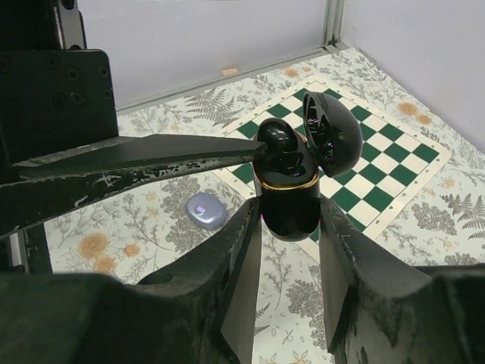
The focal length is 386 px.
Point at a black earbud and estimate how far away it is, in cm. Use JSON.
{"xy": [277, 135], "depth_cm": 14.7}
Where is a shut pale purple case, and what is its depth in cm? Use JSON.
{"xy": [212, 208], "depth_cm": 56.9}
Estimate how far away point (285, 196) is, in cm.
13.2
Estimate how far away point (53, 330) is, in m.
0.031
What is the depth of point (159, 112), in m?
0.733
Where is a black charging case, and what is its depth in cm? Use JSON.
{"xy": [289, 197], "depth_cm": 13.2}
